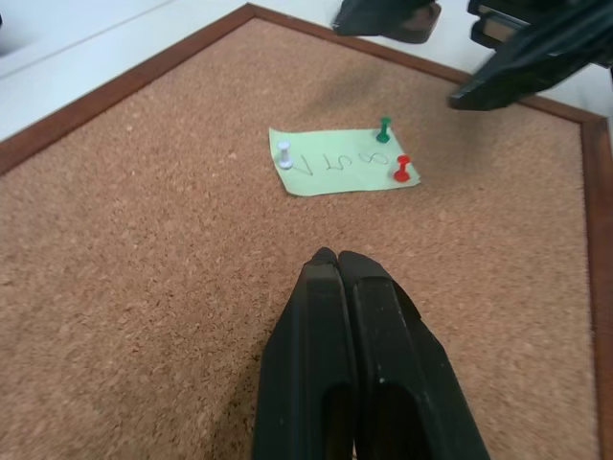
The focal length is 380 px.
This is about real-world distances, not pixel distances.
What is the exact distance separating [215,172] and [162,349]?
90 millimetres

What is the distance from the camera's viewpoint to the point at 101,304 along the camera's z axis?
13.4 centimetres

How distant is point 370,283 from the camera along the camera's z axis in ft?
0.25

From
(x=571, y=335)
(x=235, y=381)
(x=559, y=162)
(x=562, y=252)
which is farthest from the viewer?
(x=559, y=162)

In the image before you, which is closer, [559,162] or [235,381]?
[235,381]

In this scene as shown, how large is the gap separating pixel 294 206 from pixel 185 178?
0.05 metres

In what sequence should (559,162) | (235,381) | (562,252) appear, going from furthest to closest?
(559,162) > (562,252) > (235,381)

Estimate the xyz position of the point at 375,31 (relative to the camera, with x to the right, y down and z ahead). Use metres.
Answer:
(0.036, -0.105, 0.196)

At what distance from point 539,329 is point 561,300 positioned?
0.070 feet

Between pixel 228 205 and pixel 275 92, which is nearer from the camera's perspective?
pixel 228 205

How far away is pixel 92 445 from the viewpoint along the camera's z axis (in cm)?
10.7

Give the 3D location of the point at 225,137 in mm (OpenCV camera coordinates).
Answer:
(-44, -51, 203)

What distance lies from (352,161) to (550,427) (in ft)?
0.46

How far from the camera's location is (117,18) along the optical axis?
30.4 cm

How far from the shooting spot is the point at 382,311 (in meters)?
0.07

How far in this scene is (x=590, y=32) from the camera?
0.455 feet

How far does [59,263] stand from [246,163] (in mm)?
93

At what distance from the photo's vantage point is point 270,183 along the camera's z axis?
0.18m

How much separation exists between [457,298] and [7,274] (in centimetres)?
17.4

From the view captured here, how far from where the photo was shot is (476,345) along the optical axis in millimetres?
142

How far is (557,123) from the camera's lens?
0.25 m

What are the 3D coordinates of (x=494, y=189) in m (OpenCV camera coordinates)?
(0.101, -0.023, 0.202)
